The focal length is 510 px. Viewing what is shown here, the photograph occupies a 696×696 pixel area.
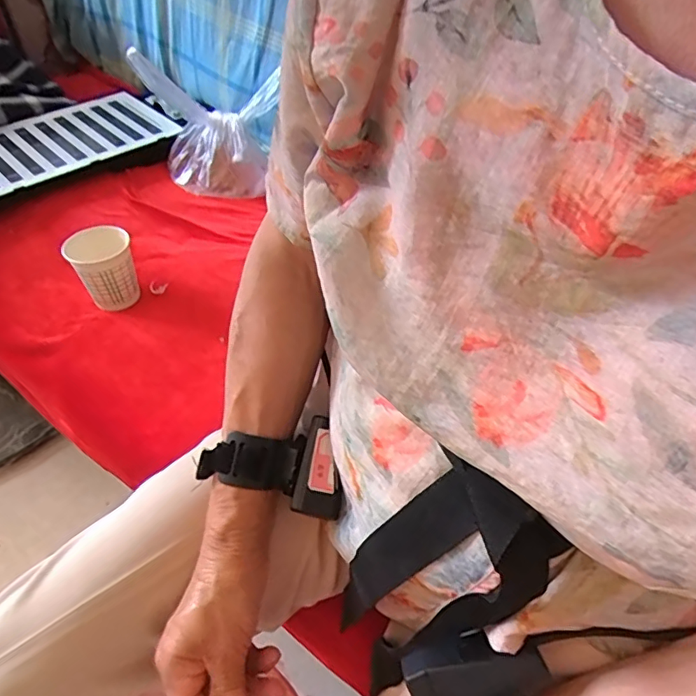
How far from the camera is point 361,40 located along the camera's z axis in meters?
0.192

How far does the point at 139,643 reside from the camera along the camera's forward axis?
0.352 meters

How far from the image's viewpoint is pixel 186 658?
1.043 feet

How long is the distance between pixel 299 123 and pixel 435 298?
0.110 m

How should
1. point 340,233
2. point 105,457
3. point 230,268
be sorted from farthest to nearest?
point 230,268 > point 105,457 > point 340,233

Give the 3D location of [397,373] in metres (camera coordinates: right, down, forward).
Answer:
(0.022, 0.011, 0.224)

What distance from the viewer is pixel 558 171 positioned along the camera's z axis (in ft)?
0.550

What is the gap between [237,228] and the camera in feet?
2.389

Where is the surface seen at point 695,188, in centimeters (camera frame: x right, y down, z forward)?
(9.2, -4.2, 13.6)

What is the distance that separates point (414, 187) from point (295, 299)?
167 millimetres

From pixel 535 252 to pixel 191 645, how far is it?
306 millimetres

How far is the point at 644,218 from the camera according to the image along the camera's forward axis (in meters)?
0.148

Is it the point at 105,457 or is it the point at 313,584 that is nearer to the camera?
the point at 313,584

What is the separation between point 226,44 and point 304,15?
28.26 inches

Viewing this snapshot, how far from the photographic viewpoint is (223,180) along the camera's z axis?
78.8cm

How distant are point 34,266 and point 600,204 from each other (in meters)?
0.712

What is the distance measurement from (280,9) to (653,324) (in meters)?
0.764

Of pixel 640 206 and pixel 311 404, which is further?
pixel 311 404

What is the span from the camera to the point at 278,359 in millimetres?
357

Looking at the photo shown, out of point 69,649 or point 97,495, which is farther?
point 97,495

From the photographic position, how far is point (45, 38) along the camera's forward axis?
95.8 centimetres

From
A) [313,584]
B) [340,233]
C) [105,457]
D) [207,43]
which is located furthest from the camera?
[207,43]

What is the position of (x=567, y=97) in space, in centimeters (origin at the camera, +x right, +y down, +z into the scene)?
(7.0, -7.9, 16.2)
